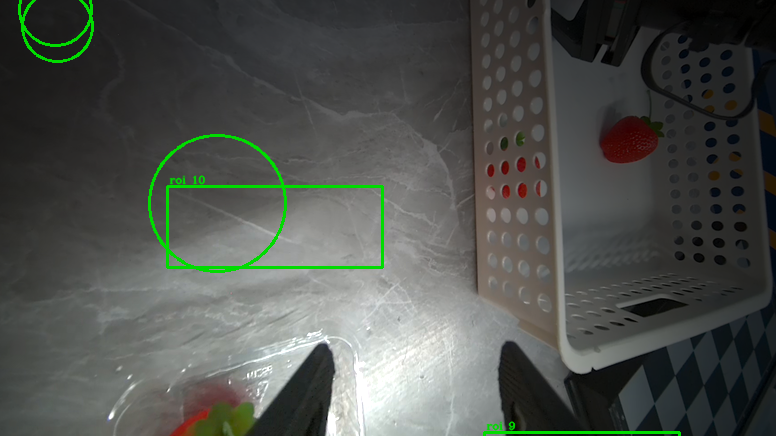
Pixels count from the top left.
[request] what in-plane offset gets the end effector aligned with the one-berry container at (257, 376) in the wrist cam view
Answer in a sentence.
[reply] It needs 8.8cm left and 7.2cm down.
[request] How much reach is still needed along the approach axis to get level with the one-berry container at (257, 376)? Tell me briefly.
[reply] 4.1cm or so.
